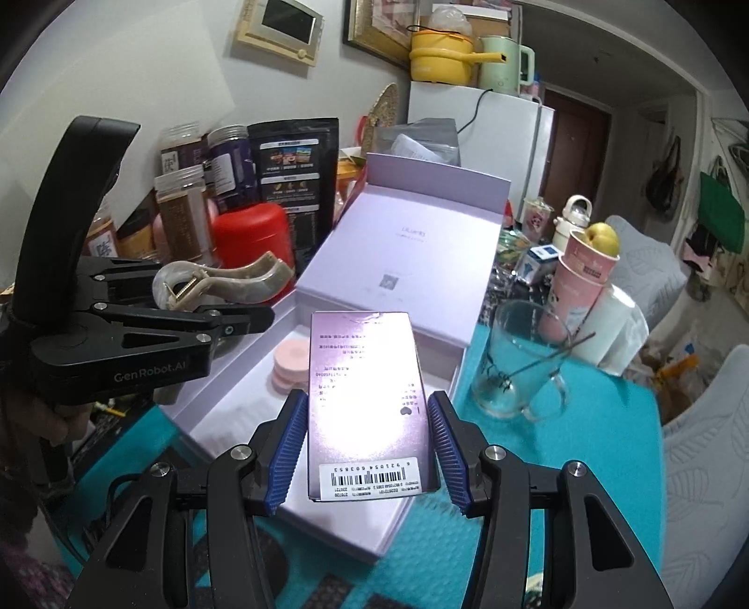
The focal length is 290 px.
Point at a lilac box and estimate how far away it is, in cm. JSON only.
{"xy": [414, 246], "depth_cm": 35.6}
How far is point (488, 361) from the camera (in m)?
0.264
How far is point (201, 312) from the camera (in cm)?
13.1
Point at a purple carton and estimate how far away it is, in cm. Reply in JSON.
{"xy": [370, 438], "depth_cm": 10.3}
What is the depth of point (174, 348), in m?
0.094
